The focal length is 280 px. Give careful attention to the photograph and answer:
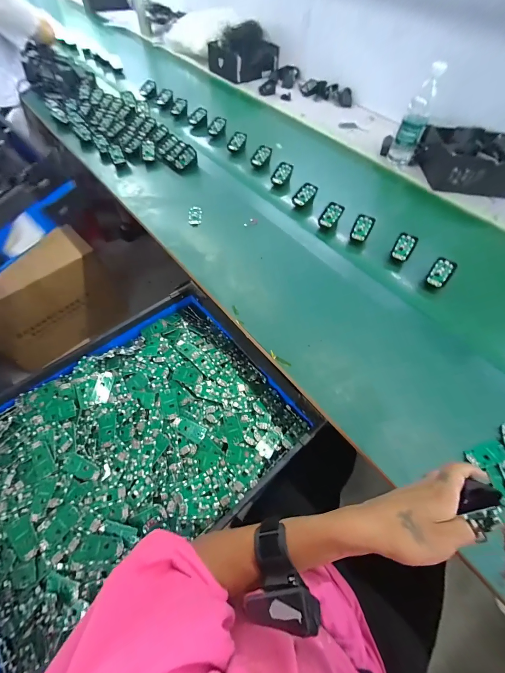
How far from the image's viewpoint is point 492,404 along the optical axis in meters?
0.504

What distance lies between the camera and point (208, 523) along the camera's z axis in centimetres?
45.8

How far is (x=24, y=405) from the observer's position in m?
0.534

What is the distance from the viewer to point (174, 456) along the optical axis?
1.655ft

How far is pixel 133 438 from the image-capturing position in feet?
1.723

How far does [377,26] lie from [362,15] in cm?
7.1

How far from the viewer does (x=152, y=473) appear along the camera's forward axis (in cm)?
48.3

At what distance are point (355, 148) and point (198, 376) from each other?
3.105 ft

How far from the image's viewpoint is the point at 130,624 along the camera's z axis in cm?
17.5

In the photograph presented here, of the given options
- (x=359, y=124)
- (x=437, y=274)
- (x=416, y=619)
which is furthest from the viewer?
(x=359, y=124)

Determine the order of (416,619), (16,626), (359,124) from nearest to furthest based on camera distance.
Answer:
(16,626)
(416,619)
(359,124)

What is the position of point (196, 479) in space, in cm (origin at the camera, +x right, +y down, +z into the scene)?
(-9.9, 25.1, 48.5)

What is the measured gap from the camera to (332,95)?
3.614 feet

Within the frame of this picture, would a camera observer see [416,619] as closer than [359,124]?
Yes

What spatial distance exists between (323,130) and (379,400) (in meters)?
0.975

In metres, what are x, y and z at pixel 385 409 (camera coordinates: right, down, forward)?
(0.324, 0.177, 0.669)

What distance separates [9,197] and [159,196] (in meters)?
0.403

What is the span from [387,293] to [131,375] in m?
0.587

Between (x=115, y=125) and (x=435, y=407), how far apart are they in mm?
1212

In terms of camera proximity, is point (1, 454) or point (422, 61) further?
point (422, 61)

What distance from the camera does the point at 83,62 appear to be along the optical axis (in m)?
1.323

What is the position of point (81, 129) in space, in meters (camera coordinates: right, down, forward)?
(-0.541, -0.654, 0.873)

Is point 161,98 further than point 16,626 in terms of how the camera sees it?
Yes
